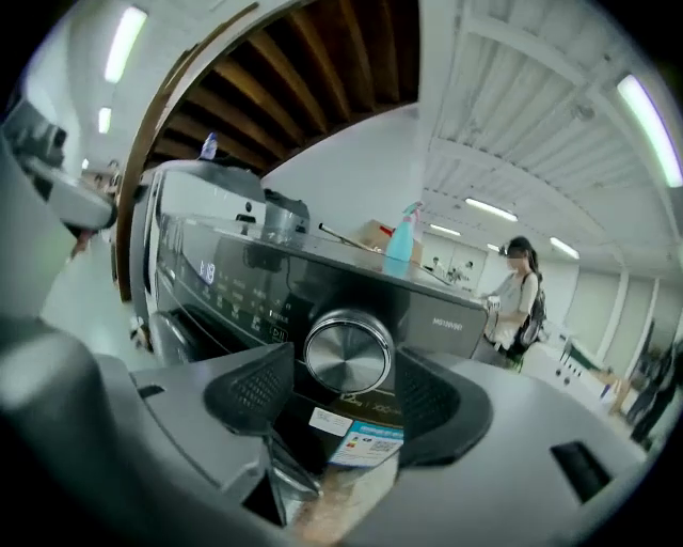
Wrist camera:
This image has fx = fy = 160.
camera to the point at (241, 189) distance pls I'd estimate 0.60 m.
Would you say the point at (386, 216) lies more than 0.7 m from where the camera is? yes
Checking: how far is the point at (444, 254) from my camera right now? I'd say 5.99 m.
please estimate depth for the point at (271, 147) Looks like 1.37 m.
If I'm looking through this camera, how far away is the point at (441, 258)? 6.04 m or so.
